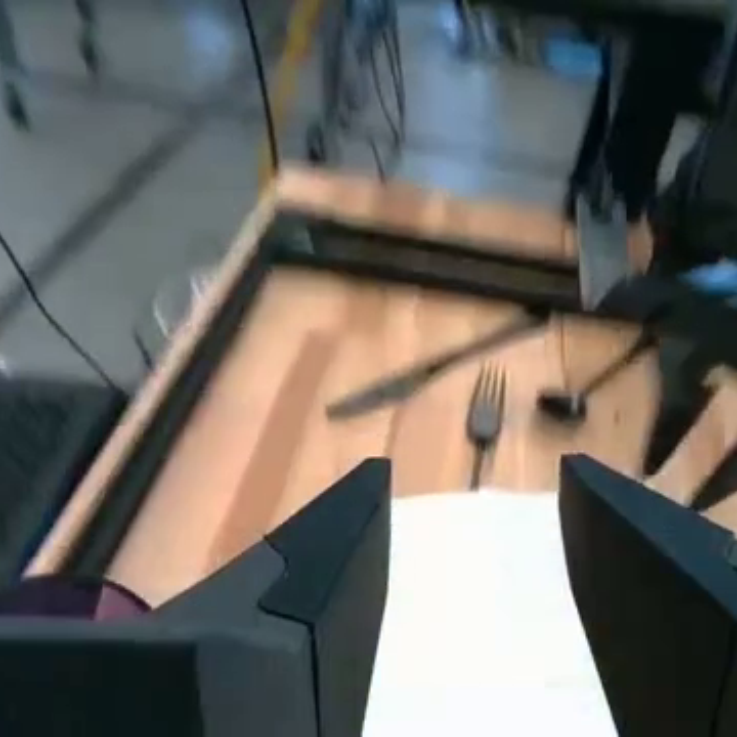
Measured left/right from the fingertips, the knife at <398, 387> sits 2.8 cm to the left.
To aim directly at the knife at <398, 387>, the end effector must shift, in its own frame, down.
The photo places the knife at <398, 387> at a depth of 51.6 cm.
